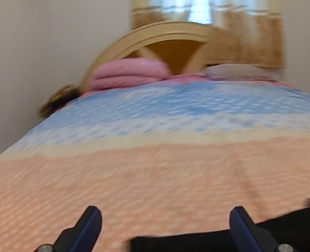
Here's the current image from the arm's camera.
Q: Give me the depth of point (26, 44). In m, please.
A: About 1.67 m.
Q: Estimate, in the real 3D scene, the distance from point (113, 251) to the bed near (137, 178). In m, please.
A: About 0.16 m.
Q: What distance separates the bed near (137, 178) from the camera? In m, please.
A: About 0.35 m.
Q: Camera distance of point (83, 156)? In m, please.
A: About 0.46 m.
